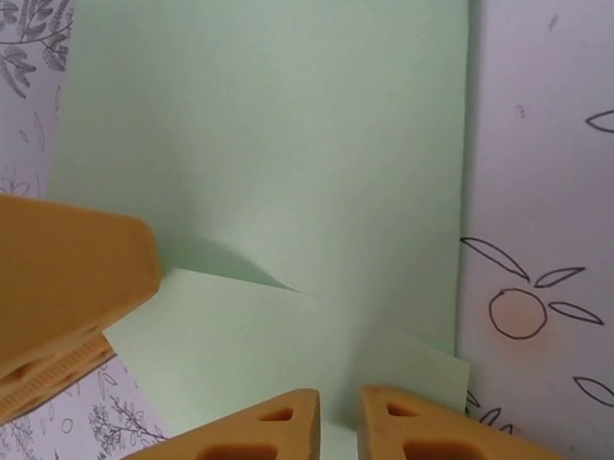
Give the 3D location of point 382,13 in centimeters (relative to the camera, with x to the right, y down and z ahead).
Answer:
(1.2, -3.5, 8.0)

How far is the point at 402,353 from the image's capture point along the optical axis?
8.6 centimetres

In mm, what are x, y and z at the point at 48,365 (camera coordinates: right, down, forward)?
(-52, 27, 101)

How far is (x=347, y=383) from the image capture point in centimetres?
9.6

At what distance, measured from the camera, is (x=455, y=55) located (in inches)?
2.87

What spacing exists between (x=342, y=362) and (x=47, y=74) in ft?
0.448

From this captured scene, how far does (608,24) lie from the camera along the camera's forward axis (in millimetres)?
59

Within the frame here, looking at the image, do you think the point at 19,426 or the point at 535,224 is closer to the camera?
the point at 535,224

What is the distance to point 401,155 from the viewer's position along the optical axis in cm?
8.1

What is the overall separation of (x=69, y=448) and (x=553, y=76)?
21.2 centimetres

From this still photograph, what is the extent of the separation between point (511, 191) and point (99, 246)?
7.5 cm

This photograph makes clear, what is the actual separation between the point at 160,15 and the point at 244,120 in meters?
0.038

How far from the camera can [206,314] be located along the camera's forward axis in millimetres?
123

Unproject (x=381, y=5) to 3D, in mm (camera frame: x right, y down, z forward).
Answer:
(12, -36, 79)

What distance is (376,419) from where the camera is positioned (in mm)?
77

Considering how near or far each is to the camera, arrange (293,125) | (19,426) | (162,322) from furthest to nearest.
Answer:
(19,426), (162,322), (293,125)

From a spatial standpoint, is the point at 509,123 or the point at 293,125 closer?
the point at 509,123

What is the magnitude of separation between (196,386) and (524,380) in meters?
0.086

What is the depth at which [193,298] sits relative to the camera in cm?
12.5

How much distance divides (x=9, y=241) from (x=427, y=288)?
6.9cm

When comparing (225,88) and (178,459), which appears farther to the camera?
(225,88)

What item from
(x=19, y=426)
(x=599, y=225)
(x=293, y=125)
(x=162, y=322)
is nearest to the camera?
(x=599, y=225)

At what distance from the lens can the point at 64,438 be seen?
20.0 centimetres
